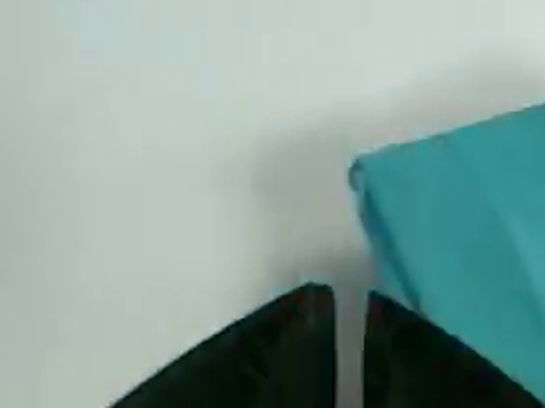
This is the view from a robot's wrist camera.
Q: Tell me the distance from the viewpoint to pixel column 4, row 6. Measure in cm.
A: Close to 39.9 cm.
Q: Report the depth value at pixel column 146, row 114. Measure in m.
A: That's 0.382 m.
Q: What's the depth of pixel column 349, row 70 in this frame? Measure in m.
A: Close to 0.387 m.
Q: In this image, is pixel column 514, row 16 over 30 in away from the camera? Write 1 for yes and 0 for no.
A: 0
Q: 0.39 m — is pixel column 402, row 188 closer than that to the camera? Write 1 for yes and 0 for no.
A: 1
